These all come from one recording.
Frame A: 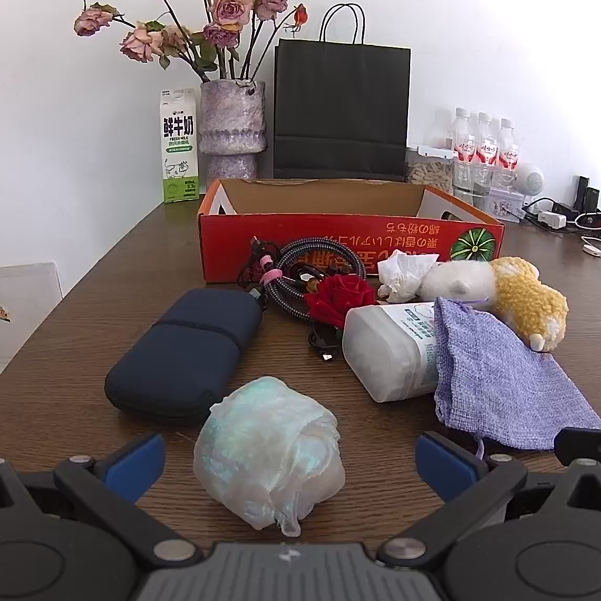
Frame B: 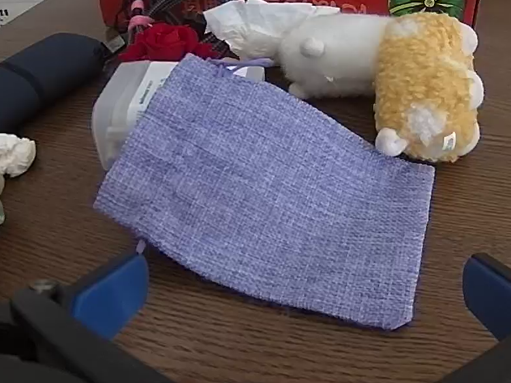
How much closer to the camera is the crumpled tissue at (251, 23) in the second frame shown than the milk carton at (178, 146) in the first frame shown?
37.5 centimeters
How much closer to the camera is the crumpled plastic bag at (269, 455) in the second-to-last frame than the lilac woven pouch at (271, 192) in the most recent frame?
7.5 centimeters
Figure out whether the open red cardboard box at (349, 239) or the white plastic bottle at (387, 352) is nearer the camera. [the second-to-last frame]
The white plastic bottle
